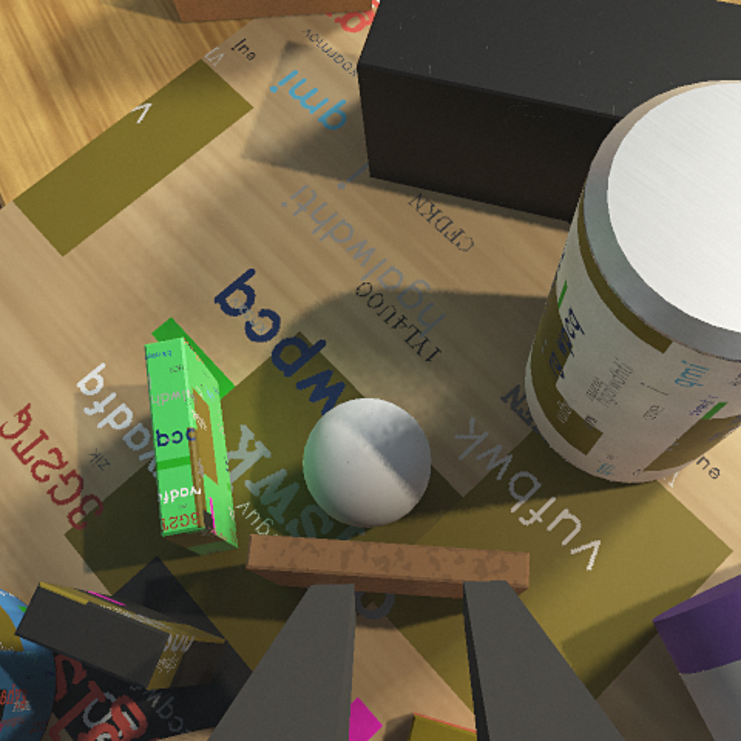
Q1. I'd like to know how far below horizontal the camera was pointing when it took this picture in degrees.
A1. 70°

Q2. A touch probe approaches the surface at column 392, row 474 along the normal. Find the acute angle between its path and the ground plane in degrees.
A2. 54°

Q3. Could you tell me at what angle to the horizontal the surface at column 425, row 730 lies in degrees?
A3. 1°

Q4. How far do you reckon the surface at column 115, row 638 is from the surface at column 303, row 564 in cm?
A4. 5 centimeters

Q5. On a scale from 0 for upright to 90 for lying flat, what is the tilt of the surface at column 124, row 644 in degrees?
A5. 90°

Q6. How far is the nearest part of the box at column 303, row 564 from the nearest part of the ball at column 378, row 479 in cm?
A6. 1 centimeter

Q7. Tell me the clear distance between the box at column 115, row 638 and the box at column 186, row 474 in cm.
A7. 2 centimeters

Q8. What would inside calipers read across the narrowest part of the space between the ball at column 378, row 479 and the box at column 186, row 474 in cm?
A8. 3 centimeters

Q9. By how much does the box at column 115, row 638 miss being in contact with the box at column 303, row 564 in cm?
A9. 2 centimeters

